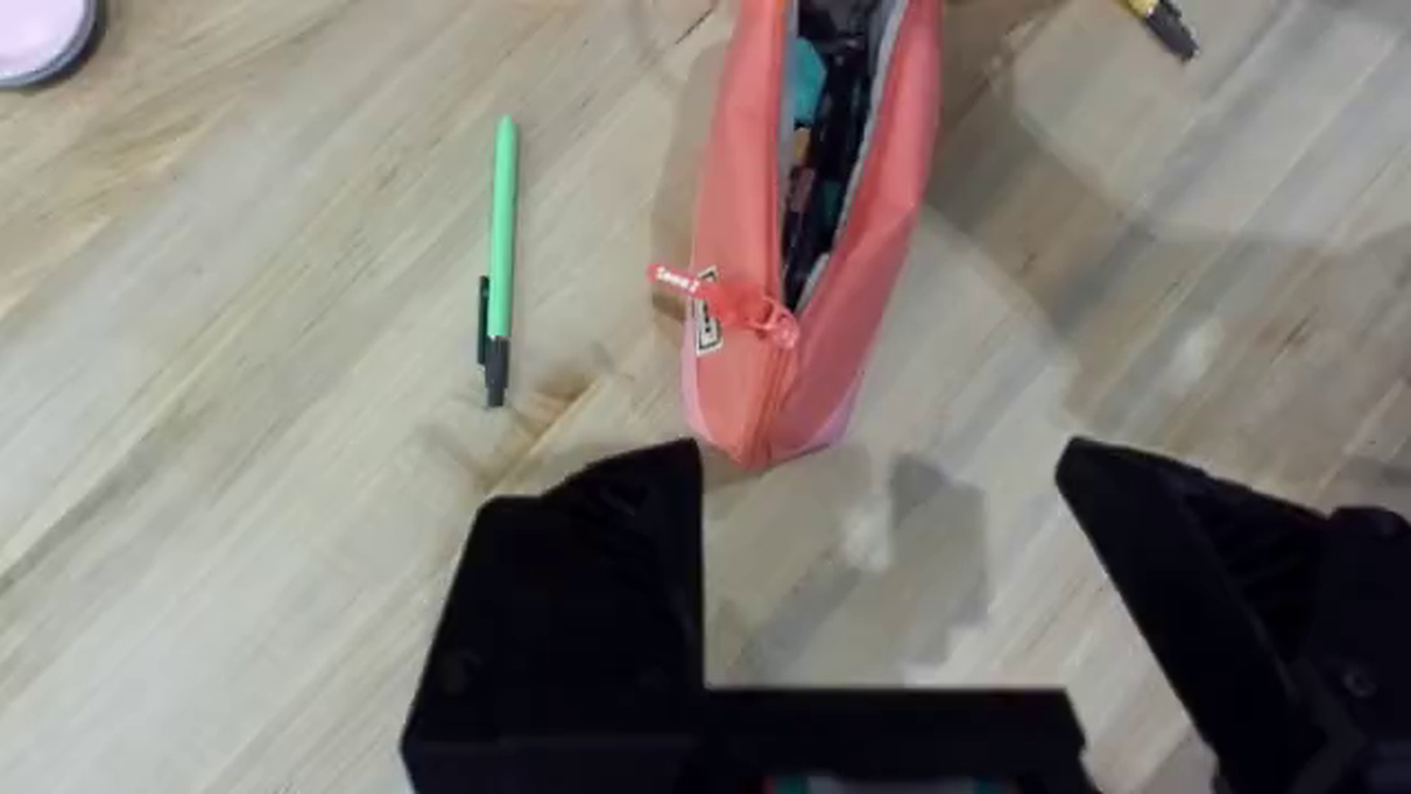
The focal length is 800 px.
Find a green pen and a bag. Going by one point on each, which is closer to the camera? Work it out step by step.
Green pen: at (497, 294), depth ≈ 38.6 cm
Bag: at (785, 305), depth ≈ 32.1 cm
Compare the depths: 32.1 < 38.6
Answer: bag
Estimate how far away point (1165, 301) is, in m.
0.41
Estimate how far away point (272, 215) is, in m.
0.40
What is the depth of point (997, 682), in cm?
38.0
